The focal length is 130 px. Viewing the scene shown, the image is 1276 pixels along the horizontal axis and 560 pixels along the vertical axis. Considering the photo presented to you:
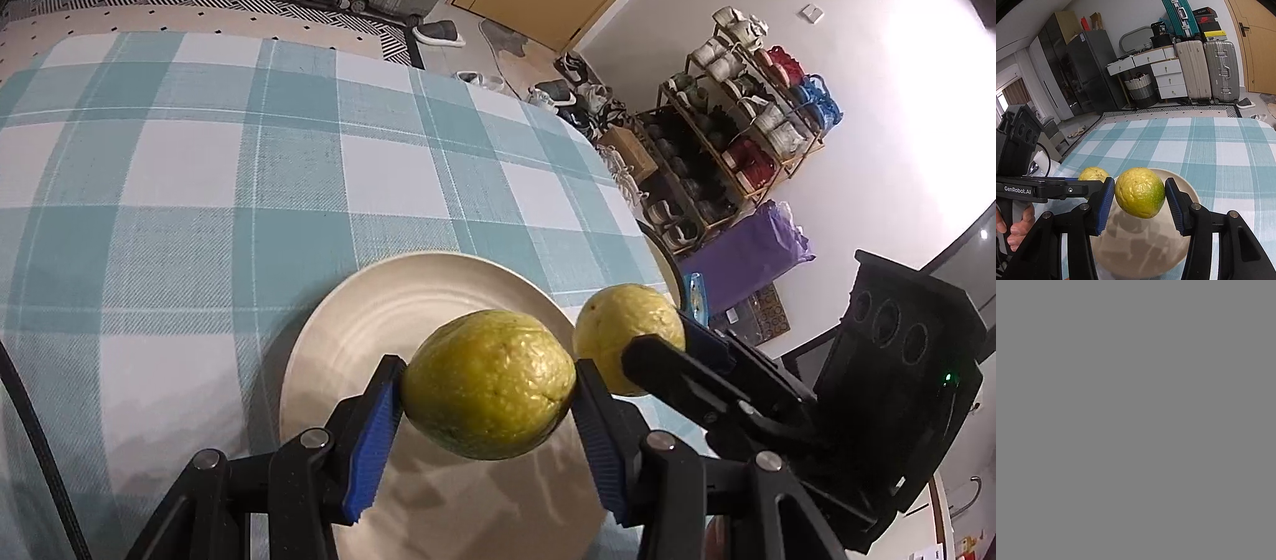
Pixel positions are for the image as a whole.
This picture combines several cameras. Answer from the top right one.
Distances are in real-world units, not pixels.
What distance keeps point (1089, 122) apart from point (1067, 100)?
3.657 ft

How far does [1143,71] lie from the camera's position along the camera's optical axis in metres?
1.889

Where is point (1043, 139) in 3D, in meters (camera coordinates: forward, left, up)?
(1.042, 0.889, 0.027)

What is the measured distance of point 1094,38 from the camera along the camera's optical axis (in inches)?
66.25

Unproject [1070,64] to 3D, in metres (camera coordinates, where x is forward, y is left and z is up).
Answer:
(2.169, 1.355, 1.577)

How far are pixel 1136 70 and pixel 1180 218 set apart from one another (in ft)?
7.188

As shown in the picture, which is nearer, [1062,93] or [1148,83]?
[1148,83]

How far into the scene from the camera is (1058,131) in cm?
160.7

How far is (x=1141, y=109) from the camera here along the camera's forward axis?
79.76 inches

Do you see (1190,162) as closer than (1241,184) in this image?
No

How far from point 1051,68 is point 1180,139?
3.415m

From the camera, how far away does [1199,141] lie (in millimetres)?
289

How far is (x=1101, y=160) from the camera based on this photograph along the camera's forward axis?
0.387 m

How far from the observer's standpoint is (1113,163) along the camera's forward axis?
0.354 meters

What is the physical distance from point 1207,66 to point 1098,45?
1.741 meters

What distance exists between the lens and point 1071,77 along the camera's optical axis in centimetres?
238.0

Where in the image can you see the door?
(1263,53)

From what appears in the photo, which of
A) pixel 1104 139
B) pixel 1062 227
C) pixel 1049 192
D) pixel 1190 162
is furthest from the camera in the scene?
pixel 1104 139
